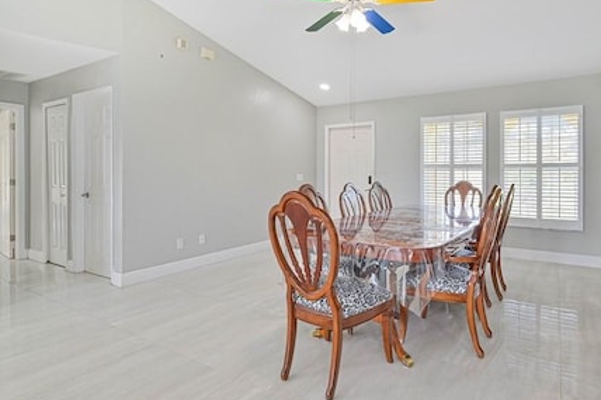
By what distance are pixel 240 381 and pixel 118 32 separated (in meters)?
3.66

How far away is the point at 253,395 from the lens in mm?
2122

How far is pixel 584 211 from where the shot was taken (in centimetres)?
428

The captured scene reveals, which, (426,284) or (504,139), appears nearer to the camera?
(426,284)

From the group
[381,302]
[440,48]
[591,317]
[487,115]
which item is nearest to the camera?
[381,302]

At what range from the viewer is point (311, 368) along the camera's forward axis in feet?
7.76

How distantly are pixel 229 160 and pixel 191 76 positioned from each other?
1177mm

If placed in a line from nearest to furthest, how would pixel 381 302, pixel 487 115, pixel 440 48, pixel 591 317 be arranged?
pixel 381 302
pixel 591 317
pixel 440 48
pixel 487 115

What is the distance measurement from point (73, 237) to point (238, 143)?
2.26m

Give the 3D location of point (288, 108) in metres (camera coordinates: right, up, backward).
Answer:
(-0.16, 1.50, -6.21)

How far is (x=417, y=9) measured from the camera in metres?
3.54

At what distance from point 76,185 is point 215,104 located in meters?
1.91

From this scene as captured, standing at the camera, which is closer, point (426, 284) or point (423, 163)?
point (426, 284)

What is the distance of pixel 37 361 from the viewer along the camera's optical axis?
8.70 ft

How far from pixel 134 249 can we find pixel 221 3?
279cm

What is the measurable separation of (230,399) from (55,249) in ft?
13.8

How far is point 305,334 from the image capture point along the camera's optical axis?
2.89 metres

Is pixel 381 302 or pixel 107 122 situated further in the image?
pixel 107 122

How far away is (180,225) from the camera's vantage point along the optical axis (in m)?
4.81

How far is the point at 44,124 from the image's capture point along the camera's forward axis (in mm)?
5350

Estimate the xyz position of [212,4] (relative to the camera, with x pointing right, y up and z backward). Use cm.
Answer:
(-93, 212, -415)

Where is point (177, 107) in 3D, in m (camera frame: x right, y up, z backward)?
(-1.42, 1.11, -4.66)

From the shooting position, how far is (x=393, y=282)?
2.35 metres
